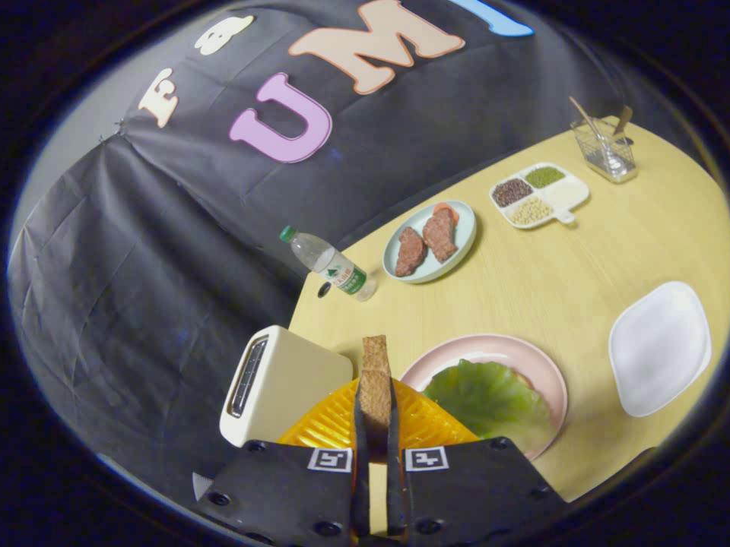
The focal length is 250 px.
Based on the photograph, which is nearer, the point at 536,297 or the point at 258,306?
the point at 536,297

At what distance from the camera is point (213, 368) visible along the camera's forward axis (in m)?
0.640

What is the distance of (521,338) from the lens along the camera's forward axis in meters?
0.246

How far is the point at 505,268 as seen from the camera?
32.8 cm

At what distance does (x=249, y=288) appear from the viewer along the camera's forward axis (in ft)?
2.761

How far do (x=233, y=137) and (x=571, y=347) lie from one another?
0.973 meters

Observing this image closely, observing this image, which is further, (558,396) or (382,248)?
(382,248)

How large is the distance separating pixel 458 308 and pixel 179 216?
0.949 meters

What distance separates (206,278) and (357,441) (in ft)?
2.876

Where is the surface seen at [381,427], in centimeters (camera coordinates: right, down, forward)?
(0.6, 7.9, 9.1)

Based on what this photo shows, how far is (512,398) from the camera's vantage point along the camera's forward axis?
18.3 cm

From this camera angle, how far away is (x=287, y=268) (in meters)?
0.958

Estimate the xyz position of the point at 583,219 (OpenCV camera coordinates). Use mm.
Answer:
(322, -98, 256)

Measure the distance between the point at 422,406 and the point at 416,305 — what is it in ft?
1.043

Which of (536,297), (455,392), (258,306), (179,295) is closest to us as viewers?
(455,392)

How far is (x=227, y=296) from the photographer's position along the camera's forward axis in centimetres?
78.5

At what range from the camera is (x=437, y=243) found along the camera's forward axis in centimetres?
44.5

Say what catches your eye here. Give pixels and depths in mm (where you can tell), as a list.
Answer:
- cream toaster (277, 383): 276 mm
- water bottle (331, 266)
- pink plate (496, 345): 248 mm
- pale wooden table (570, 274): 238 mm
- wire basket (604, 148)
- white tray (658, 345)
